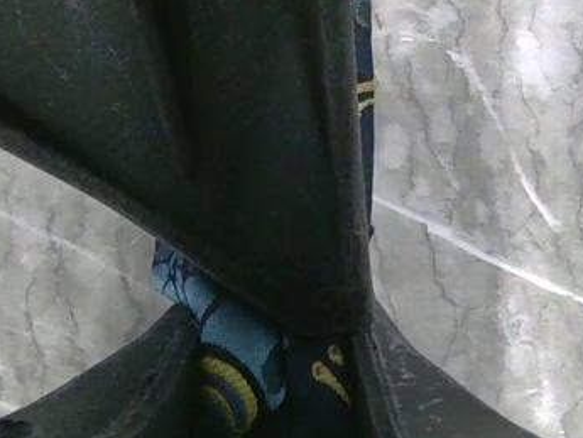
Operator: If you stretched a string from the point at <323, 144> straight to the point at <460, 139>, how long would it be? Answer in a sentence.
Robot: A straight line from the point at <323, 144> to the point at <460, 139> would be 7.2cm long.
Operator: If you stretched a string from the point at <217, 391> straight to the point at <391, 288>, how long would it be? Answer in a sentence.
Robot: A straight line from the point at <217, 391> to the point at <391, 288> would be 5.5cm long.
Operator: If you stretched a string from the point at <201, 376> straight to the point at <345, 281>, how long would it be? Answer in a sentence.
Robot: A straight line from the point at <201, 376> to the point at <345, 281> would be 2.6cm long.
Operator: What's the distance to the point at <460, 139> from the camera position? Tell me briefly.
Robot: The depth at the point at <460, 139> is 16.1cm.
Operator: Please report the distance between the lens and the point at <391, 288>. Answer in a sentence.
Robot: As far as I can tell, the point at <391, 288> is 15.5cm from the camera.
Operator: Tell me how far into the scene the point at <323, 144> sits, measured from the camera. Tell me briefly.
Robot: The point at <323, 144> sits 9.7cm from the camera.
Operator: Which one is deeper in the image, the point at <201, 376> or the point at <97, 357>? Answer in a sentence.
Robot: Comparing the point at <201, 376> and the point at <97, 357>, the more distant object is the point at <97, 357>.
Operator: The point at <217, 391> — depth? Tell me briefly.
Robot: The point at <217, 391> is at a depth of 11.2cm.
